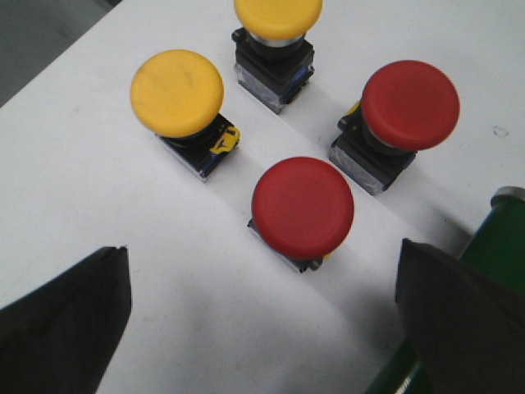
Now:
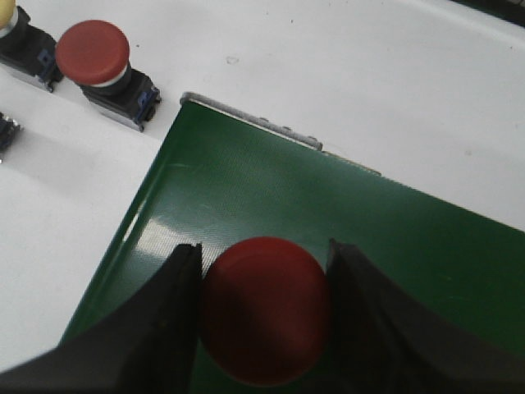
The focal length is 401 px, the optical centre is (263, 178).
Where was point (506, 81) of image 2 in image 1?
out of view
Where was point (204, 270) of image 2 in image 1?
out of view
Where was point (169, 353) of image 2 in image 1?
on the gripper
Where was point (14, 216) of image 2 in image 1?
[206, 252]
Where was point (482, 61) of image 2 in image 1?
out of view
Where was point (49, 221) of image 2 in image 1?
[245, 271]
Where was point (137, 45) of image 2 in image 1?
hidden
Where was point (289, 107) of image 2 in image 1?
out of view
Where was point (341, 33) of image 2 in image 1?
out of view
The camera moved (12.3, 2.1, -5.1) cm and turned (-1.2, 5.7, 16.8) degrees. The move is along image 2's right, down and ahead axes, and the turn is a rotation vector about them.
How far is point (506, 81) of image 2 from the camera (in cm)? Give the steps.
In image 1: out of view, so can't triangulate
Depth: about 30.2 cm
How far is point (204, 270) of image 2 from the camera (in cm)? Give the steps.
In image 1: out of view, so can't triangulate
Depth: about 19.0 cm
